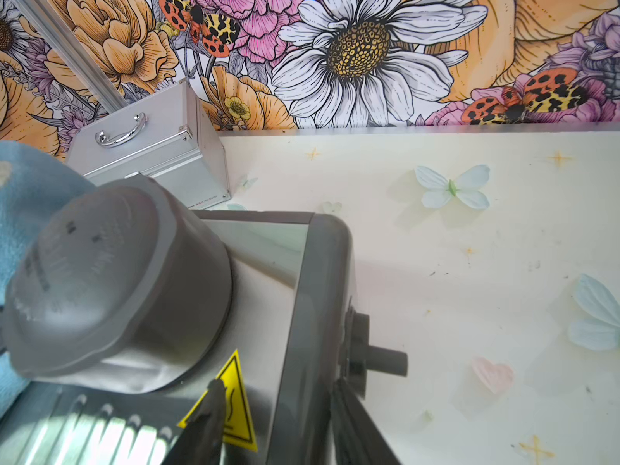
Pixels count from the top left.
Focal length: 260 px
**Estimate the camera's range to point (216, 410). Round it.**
7 cm

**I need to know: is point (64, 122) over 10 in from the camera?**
yes

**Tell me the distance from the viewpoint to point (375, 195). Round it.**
47 cm

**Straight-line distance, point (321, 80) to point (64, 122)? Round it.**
58 cm

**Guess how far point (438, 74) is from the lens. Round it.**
47 cm

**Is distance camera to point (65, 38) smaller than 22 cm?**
no

